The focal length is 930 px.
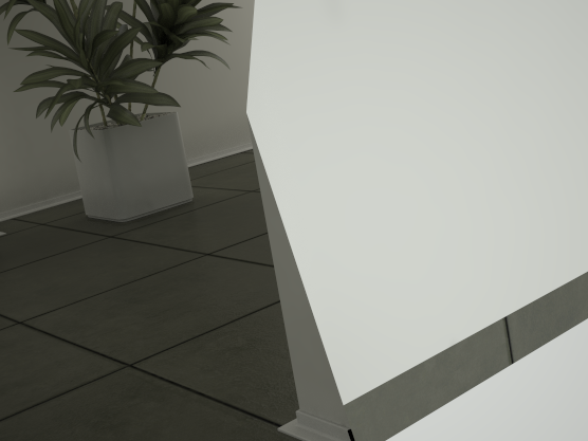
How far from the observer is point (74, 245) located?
3.27 meters

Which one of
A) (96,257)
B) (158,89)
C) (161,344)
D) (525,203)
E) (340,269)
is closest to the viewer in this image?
(340,269)

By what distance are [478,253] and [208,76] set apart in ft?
9.73

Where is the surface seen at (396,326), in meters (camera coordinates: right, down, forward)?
(0.18, 0.19, 1.72)

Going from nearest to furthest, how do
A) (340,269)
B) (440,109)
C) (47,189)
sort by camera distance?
(340,269) < (440,109) < (47,189)

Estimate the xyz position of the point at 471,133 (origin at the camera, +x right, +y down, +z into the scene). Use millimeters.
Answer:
(346, -168, 1811)

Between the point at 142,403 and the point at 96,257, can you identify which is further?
the point at 96,257

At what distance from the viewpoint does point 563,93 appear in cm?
199

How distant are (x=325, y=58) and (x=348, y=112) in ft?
0.35

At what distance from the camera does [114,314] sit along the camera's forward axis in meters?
2.41

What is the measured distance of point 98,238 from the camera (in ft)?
10.9

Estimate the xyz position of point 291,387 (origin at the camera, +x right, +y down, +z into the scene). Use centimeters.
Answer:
(0, 30, 176)

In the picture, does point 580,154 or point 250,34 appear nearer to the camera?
point 580,154

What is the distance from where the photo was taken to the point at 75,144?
11.1 ft

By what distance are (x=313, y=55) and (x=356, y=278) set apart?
1.30 feet

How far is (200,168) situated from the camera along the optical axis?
4444 millimetres

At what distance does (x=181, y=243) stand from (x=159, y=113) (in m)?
0.90

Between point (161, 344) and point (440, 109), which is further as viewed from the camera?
point (161, 344)

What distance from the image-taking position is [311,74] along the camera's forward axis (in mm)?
1554

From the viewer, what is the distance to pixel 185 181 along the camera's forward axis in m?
3.65

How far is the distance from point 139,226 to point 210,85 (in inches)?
55.5

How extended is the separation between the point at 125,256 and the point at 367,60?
1.56 m

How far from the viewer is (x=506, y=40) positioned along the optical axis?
1.86 metres
